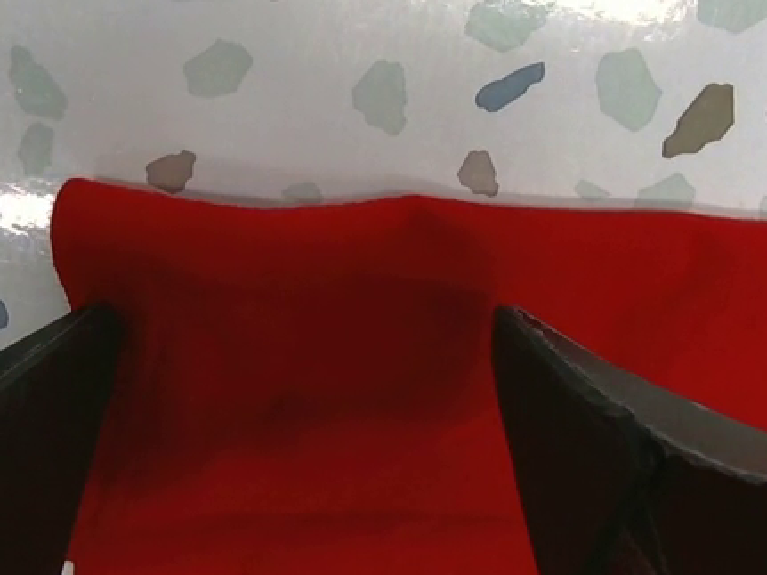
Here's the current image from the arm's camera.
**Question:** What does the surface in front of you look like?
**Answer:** It is a shiny, pale surface with a terrazzo-like pattern of grey-green, brown and blue flecks.

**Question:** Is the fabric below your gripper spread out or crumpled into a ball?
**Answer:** It is spread out mostly flat, with some gentle ripples.

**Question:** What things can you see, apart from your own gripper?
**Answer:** A red cloth and a speckled pale surface.

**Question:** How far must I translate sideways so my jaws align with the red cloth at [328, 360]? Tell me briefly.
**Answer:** Roughly 0.6 centimetres to the right for the red cloth at [328, 360].

